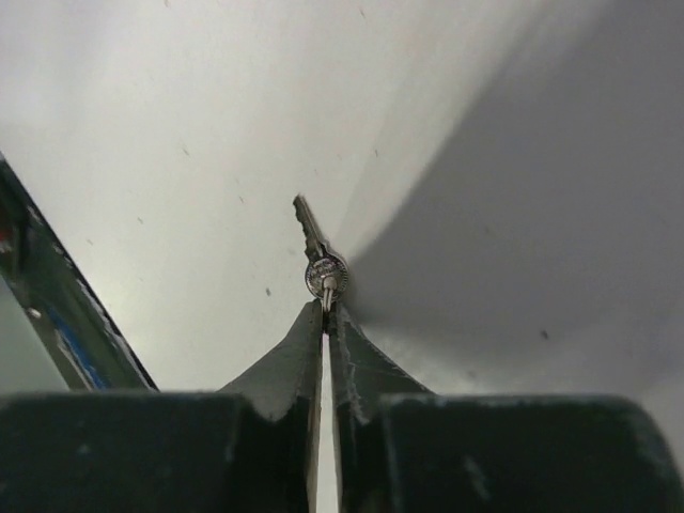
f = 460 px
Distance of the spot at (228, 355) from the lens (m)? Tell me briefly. In this image, the depth of the spot at (228, 355) is roughly 0.20 meters.
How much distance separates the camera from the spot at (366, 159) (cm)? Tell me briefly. Looking through the camera, the spot at (366, 159) is about 13 centimeters away.
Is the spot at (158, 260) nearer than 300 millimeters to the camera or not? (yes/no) yes
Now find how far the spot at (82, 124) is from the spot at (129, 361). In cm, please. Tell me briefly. The distance from the spot at (129, 361) to the spot at (82, 124) is 14 centimeters.
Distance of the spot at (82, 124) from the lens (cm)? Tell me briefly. In this image, the depth of the spot at (82, 124) is roughly 23 centimeters.
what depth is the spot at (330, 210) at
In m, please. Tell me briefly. The spot at (330, 210) has a depth from the camera of 0.14 meters.
